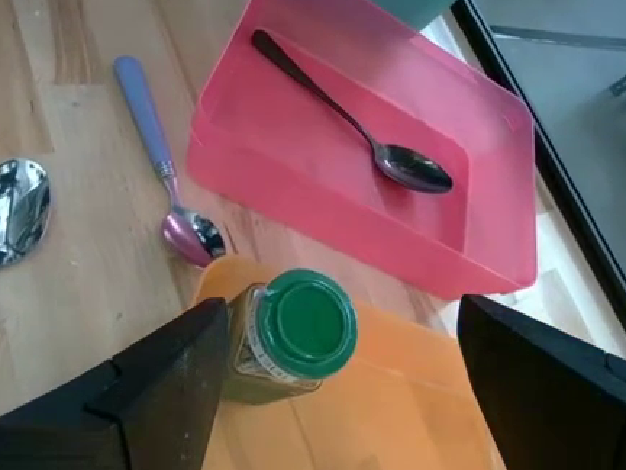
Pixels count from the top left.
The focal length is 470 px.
Question: How far from the camera would you say the spot at pixel [383, 447] is? A rough figure will do.
Answer: 30 centimetres.

Question: depth from camera for the green-lidded jar at [302, 330]
A rough figure will do.
Answer: 18 centimetres.

Question: For this image, determine the depth of the spot at pixel [358, 441]. A rough figure will do.
Answer: 29 centimetres.

Question: What distance is the spot at pixel [160, 419] from the camera at? A rough figure will do.
Answer: 7 centimetres.

